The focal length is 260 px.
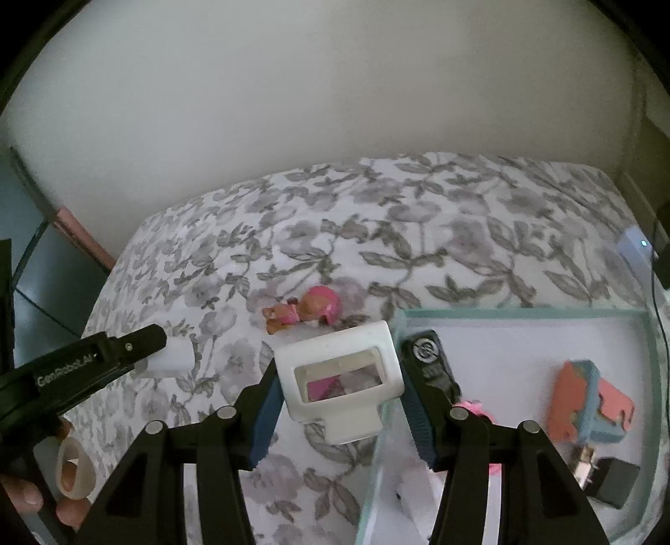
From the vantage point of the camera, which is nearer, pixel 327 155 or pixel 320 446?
pixel 320 446

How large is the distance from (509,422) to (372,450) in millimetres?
115

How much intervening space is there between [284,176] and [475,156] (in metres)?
0.344

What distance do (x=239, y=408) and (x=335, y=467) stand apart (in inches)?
5.93

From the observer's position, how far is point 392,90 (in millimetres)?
315

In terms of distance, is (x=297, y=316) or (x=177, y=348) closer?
(x=177, y=348)

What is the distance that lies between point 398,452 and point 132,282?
0.633m

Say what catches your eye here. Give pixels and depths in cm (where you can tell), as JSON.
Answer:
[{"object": "small black plug", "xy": [607, 482]}, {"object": "rectangular window", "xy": [341, 377]}, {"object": "white wall", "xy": [335, 105], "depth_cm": 35.7}]

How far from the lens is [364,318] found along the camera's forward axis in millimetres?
249

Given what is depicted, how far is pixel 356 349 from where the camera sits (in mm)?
104

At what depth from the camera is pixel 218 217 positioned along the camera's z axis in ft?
1.486

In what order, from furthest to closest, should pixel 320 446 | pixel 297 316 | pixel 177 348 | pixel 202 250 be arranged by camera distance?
1. pixel 202 250
2. pixel 297 316
3. pixel 320 446
4. pixel 177 348

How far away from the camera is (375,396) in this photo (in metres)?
0.099

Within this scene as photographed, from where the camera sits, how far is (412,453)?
170 millimetres

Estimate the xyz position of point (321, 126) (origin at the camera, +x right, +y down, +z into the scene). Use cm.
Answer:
(-3.3, -30.5, 39.4)

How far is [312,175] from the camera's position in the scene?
1.374ft

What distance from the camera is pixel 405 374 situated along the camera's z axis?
10.3 cm

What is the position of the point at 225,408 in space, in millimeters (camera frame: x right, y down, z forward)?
(-40, 39, 77)
